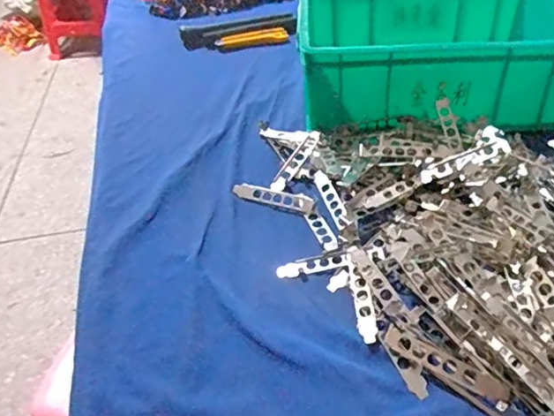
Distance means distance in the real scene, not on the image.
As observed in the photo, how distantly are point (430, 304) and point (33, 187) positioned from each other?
1.895 m

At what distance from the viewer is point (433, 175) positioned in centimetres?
65.1

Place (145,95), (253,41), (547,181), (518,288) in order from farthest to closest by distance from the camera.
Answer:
1. (253,41)
2. (145,95)
3. (547,181)
4. (518,288)

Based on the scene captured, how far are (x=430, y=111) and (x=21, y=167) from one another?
1823 millimetres

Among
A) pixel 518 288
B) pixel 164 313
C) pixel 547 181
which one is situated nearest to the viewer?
pixel 518 288

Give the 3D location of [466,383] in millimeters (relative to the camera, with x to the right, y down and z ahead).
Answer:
(172, 160, 466)

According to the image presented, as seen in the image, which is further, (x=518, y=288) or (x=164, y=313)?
(x=164, y=313)

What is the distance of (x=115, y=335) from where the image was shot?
560 millimetres

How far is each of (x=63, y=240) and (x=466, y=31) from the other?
1.419 m

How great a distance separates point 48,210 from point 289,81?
4.272 ft

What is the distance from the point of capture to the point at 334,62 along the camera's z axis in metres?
0.710

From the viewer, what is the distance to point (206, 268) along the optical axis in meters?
0.622

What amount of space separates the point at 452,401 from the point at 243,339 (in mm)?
212

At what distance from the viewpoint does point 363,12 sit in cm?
94.4

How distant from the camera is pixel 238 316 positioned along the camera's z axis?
569mm

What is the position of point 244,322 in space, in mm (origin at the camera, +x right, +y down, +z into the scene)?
(-33, 121, 561)

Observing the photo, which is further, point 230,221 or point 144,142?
point 144,142

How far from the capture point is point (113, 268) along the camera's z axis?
0.633 meters

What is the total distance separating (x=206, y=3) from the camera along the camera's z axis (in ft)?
3.972

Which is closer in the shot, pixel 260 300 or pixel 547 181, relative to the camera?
pixel 260 300

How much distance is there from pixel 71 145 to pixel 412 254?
198.9 centimetres

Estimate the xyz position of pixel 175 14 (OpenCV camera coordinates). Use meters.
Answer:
(-0.230, -0.439, 1.196)

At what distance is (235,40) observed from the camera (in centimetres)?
107.8
